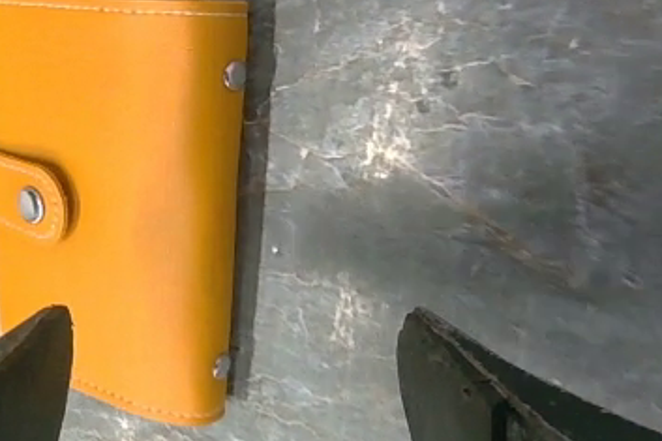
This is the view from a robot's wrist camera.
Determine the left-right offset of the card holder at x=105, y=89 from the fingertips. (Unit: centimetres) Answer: 2.9 left
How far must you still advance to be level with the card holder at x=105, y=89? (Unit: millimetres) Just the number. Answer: 54
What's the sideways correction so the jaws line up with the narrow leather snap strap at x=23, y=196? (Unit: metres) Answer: 0.053 left
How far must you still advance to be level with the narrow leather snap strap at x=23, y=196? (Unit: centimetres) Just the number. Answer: 4.7
